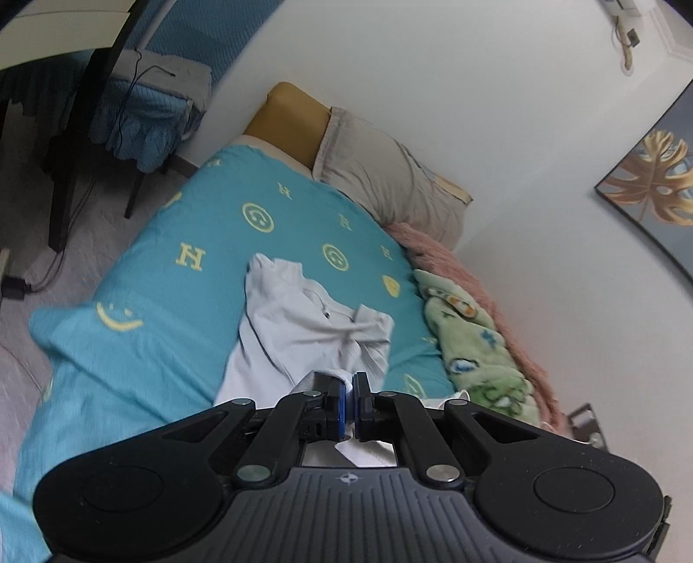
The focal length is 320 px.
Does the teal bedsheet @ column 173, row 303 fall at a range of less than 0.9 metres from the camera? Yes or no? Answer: yes
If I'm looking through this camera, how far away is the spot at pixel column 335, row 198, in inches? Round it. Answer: 36 inches
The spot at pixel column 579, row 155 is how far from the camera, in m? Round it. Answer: 1.11 metres
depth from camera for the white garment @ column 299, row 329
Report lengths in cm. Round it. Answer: 46 centimetres
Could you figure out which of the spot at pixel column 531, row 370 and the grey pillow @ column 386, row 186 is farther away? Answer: the grey pillow @ column 386, row 186
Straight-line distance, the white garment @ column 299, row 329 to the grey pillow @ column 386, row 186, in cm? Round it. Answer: 76 centimetres
